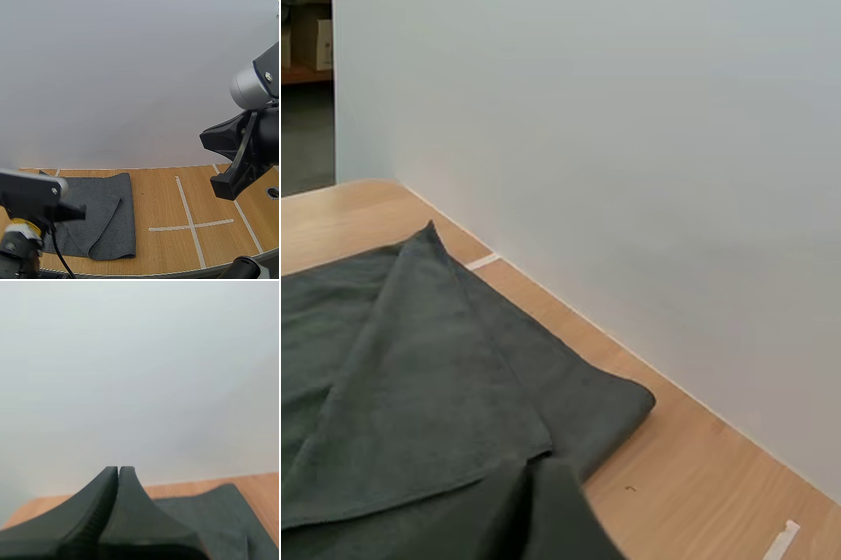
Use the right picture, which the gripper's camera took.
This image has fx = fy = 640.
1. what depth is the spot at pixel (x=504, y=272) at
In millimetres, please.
Somewhere near 764 mm.
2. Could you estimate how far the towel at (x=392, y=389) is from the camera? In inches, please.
22.4 in or so.
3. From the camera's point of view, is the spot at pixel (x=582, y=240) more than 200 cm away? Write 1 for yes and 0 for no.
0
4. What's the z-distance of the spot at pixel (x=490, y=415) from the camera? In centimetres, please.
It's roughly 57.0 cm from the lens.
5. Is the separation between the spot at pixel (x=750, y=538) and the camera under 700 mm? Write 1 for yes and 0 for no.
1
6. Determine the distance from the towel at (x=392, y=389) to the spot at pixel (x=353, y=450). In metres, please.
Looks like 0.074 m.
